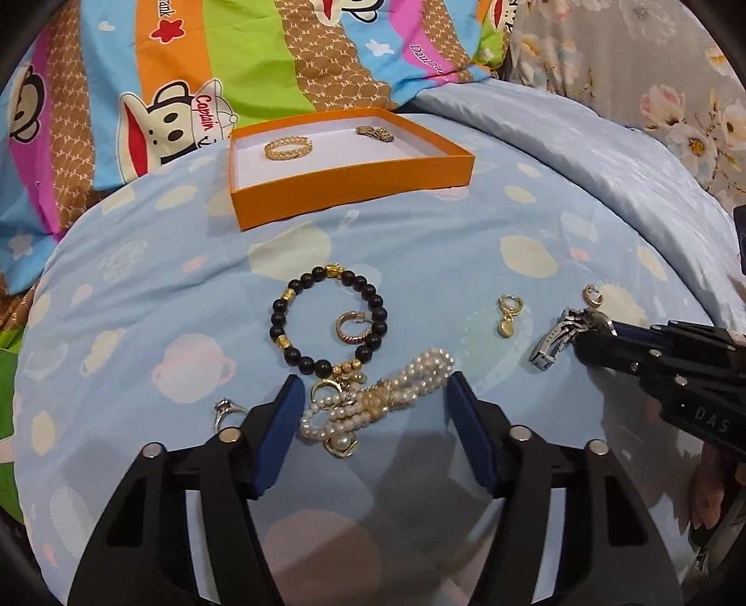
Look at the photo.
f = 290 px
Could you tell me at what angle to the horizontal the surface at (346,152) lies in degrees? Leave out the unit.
1
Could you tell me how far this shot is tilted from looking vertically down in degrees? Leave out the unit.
38
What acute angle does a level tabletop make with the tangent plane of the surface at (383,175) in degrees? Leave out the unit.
87
